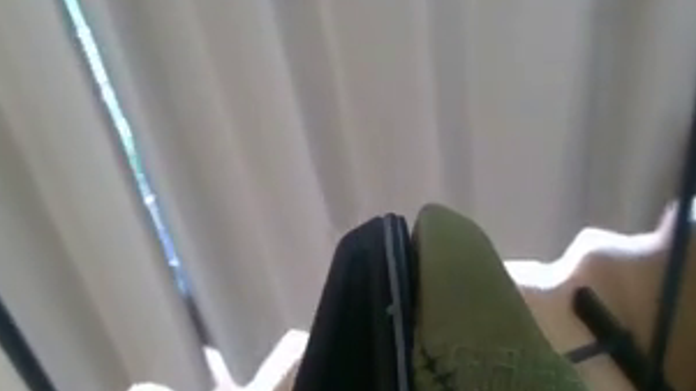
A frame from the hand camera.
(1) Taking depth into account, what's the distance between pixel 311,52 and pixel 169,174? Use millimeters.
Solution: 226 mm
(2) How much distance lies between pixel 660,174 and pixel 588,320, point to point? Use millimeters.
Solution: 265 mm
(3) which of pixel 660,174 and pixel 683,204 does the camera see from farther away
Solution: pixel 660,174
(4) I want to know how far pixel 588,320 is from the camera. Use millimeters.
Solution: 1177 mm
